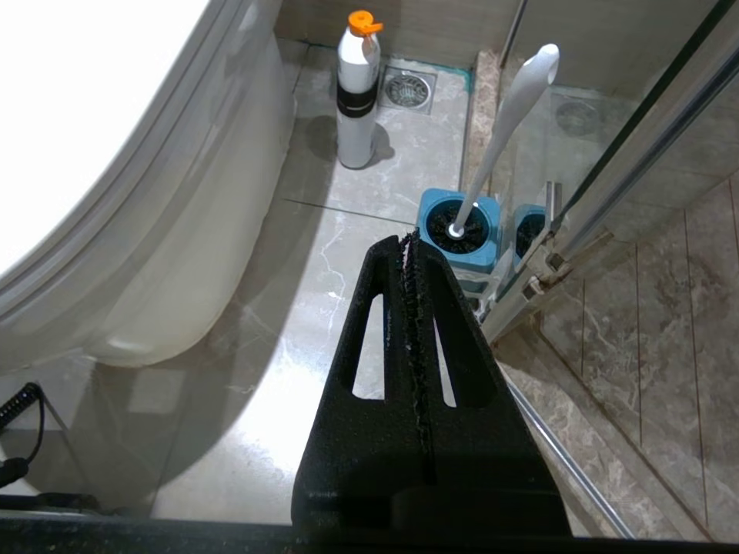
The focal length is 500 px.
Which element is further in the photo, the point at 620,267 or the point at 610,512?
the point at 620,267

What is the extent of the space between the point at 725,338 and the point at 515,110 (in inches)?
20.29

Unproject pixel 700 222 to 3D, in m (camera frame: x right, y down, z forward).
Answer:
(0.506, -0.083, 0.777)

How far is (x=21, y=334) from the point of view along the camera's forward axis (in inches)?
12.37

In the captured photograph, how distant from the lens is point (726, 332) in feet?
2.272

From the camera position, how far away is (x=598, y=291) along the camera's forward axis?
2.336ft

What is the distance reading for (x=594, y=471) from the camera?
582mm

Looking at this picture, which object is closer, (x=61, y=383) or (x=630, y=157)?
(x=630, y=157)

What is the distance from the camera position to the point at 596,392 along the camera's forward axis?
642 mm

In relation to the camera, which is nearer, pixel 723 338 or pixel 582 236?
pixel 582 236

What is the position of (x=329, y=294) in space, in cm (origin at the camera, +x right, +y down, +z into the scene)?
(-6.1, 2.5, 72.1)

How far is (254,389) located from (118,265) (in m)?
0.341

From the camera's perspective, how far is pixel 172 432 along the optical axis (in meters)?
0.632

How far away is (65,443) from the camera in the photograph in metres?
0.621

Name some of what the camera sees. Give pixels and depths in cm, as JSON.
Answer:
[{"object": "toilet brush", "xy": [509, 124], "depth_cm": 41.5}, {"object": "orange cap", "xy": [361, 21], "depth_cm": 59.1}]

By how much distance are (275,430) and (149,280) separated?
0.278 metres

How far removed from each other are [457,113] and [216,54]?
57.7 centimetres

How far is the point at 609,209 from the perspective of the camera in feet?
1.114
